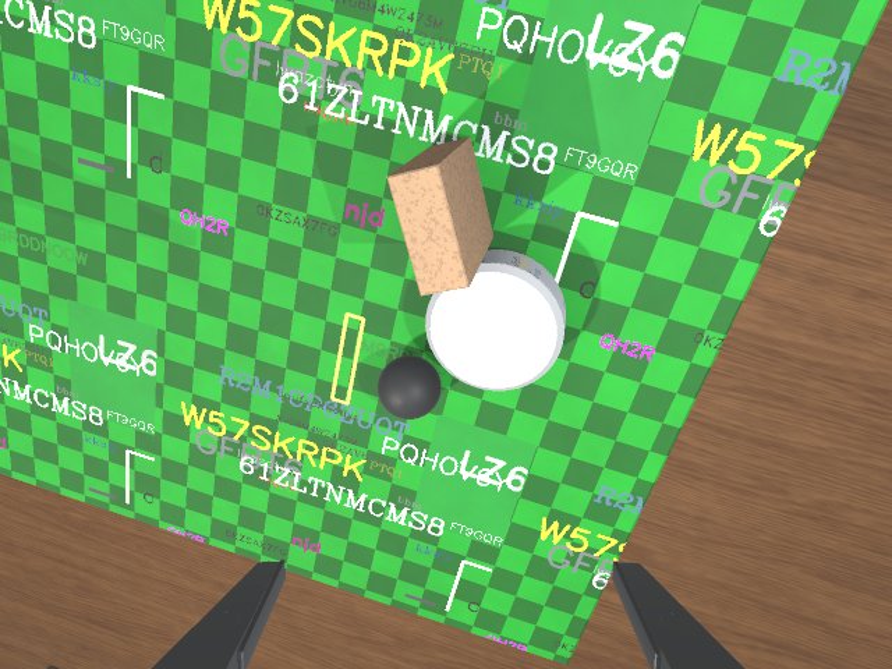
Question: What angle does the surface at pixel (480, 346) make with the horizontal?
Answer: 0°

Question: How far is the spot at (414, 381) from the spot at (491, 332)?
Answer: 61 millimetres

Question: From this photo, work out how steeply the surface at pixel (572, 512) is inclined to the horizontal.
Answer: 0°

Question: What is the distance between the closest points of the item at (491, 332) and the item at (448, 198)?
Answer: 7 millimetres

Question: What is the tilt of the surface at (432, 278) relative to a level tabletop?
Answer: 0°

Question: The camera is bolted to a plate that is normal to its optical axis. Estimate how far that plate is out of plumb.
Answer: 63°

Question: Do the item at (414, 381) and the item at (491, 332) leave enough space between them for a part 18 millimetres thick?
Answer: No

